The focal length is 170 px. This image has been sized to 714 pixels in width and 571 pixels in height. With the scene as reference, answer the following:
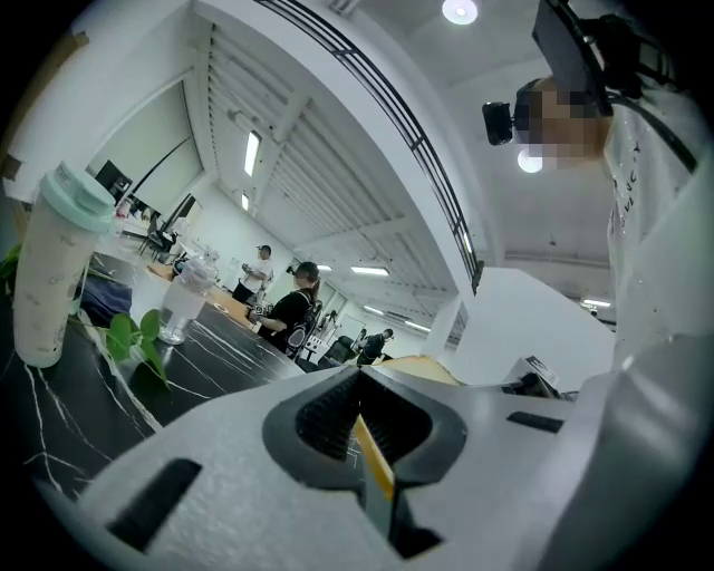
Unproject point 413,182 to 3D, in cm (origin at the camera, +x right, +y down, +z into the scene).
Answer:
(58.8, -108.6, 157.5)

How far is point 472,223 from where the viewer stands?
12.824 ft

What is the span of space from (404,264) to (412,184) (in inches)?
75.20

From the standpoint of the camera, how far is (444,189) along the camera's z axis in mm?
2305

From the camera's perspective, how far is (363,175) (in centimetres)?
196.1

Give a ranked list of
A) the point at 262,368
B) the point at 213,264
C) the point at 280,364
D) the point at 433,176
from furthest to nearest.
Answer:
the point at 433,176
the point at 280,364
the point at 262,368
the point at 213,264

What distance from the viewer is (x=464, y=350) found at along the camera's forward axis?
2833 mm

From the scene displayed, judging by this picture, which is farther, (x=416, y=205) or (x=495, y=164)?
(x=495, y=164)

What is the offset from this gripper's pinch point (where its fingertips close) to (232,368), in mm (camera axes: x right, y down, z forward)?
(-294, 139, 201)

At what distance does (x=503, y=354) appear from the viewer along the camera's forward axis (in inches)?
91.94

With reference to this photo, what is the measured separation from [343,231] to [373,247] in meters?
0.762

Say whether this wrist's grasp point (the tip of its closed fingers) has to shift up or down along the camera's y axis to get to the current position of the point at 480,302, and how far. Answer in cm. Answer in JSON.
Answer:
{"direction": "down", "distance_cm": 33.3}

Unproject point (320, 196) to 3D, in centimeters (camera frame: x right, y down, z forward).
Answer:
(-67.2, -160.7, 282.9)

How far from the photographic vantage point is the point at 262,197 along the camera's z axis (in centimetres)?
395.1

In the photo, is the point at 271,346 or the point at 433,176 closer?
the point at 271,346

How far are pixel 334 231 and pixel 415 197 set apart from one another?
2.393m

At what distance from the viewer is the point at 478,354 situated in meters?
2.639

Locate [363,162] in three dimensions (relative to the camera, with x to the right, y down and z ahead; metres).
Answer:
(0.066, -1.485, 1.774)

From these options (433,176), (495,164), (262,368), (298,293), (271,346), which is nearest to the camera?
(262,368)

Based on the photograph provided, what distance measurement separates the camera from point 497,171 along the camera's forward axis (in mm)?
2570

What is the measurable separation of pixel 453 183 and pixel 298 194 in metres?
3.222

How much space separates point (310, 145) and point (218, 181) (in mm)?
4557

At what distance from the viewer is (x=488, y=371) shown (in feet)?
7.755

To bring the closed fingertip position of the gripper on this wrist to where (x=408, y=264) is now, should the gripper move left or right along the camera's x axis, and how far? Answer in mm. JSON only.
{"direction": "right", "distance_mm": 1002}

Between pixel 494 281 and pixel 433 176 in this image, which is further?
pixel 494 281

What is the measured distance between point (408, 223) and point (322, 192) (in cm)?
158.4

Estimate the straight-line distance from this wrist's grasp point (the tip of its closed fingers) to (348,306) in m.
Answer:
5.549
